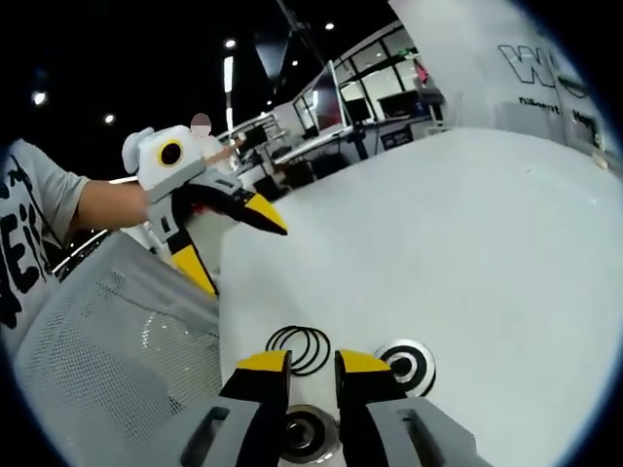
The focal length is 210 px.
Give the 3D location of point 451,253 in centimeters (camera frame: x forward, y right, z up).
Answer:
(16.5, 13.0, -0.7)

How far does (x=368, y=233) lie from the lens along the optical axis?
0.247 m

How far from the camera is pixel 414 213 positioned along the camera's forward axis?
241 millimetres

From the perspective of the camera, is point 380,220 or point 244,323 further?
point 380,220

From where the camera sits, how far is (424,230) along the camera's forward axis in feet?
0.679

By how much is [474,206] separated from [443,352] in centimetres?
19.1

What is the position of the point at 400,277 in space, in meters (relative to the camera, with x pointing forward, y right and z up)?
(0.172, 0.077, -0.029)

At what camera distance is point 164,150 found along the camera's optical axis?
0.140 meters

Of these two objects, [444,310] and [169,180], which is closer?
[444,310]

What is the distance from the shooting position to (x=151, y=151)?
0.128 metres

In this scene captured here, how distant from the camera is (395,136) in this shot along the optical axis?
1.513 m

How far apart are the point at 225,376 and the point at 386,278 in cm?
17.6

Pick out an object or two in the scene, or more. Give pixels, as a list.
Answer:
- rings (300, 348)

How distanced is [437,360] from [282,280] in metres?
0.185

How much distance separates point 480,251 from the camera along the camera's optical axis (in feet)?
0.485

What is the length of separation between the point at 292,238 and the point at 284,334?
169 millimetres

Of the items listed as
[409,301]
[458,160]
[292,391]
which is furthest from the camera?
[458,160]

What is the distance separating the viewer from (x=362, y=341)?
13.8cm
